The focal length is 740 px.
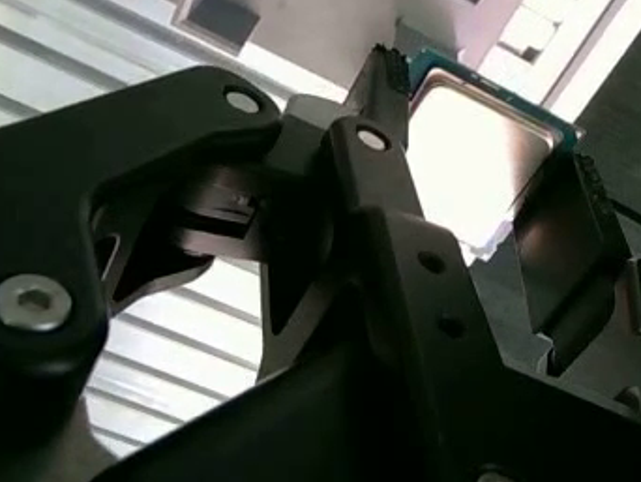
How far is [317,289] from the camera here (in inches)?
3.94

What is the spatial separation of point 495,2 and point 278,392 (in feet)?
1.011

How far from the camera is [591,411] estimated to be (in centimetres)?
8.4

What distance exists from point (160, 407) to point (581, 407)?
0.505 m

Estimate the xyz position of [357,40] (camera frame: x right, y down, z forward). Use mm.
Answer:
(18, -100, 364)

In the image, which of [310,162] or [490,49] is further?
[490,49]

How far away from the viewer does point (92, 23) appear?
1.275ft

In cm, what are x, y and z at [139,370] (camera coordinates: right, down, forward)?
(-12.2, 8.8, 53.7)

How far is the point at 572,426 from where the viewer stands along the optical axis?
0.081 metres

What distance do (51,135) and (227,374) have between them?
454 mm

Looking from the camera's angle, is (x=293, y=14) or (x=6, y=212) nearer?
(x=6, y=212)

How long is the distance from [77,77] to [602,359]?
1.189ft

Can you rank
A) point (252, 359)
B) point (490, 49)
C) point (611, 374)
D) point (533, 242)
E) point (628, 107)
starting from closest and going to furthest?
1. point (611, 374)
2. point (533, 242)
3. point (490, 49)
4. point (252, 359)
5. point (628, 107)

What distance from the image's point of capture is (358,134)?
11.2 centimetres

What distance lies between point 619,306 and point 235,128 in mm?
64

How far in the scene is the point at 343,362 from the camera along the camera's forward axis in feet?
0.263

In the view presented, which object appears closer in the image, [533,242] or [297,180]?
[297,180]

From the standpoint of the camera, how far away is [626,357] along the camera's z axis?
100mm

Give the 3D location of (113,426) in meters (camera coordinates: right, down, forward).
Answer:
(-0.149, 0.135, 0.577)

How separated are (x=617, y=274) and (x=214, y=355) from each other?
0.423 meters

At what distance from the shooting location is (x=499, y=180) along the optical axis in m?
0.149

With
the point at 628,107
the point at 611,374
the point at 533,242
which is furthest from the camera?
the point at 628,107

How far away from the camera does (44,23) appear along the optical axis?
0.393 m
